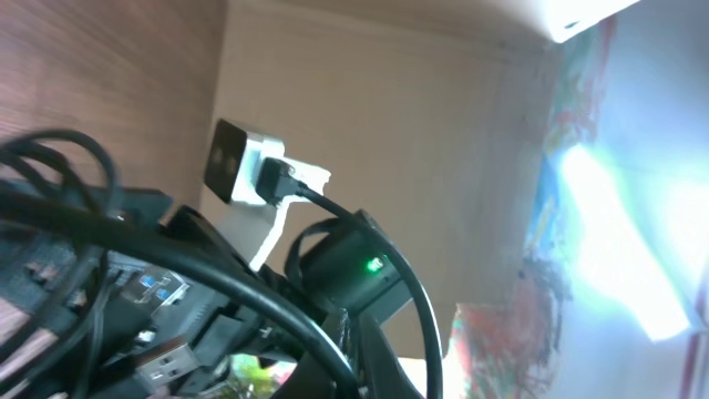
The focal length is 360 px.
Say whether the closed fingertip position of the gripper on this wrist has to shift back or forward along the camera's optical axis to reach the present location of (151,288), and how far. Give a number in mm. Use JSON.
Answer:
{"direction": "forward", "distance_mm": 53}

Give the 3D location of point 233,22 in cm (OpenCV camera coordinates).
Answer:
(-26.5, -38.6, 77.5)

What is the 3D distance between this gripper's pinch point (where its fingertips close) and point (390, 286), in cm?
15.4

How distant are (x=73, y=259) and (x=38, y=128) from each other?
0.999ft

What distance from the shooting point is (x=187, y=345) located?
0.157 metres

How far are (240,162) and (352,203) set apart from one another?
2.119 ft

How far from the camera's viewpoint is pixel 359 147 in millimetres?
819

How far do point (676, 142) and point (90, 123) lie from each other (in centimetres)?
148.9

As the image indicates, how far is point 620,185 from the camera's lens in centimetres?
110.6

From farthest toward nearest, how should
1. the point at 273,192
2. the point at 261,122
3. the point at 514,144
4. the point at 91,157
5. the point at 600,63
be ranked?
1. the point at 600,63
2. the point at 514,144
3. the point at 261,122
4. the point at 91,157
5. the point at 273,192

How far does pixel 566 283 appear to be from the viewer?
1126mm

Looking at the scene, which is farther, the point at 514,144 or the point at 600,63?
the point at 600,63

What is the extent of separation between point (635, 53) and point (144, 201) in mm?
1412

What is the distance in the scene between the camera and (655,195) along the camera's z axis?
3.641ft

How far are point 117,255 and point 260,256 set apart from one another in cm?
7.3

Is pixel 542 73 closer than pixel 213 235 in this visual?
No

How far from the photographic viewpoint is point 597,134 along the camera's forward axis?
1105mm

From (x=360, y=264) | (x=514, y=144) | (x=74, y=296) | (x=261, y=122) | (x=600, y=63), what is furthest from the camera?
(x=600, y=63)

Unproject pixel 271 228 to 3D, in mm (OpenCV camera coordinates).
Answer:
(-46, 16, 201)

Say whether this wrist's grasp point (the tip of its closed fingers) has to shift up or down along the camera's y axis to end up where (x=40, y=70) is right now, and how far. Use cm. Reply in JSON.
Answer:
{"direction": "up", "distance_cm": 15.6}

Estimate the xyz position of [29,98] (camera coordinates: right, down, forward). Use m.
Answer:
(-0.299, -0.094, 0.327)

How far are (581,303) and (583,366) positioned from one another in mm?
213

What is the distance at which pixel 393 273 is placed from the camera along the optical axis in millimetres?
240

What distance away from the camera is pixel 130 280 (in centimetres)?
14.6

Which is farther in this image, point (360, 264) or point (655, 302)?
point (655, 302)

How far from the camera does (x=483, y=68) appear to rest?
82.4cm

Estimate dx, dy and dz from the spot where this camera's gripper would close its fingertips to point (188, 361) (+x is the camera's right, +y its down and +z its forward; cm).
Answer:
(-7.3, 3.8, 6.4)
